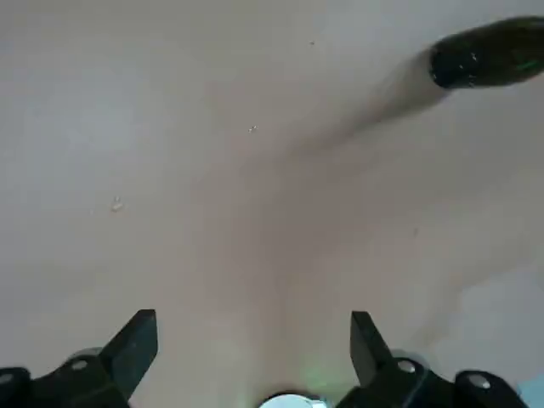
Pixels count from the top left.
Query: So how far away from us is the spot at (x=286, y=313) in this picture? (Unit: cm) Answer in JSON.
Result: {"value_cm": 65.9}
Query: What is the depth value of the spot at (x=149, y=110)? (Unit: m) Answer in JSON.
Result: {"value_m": 0.515}
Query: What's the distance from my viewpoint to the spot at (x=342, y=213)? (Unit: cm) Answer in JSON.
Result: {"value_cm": 61.1}
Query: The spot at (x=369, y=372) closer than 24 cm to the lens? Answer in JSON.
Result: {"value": true}
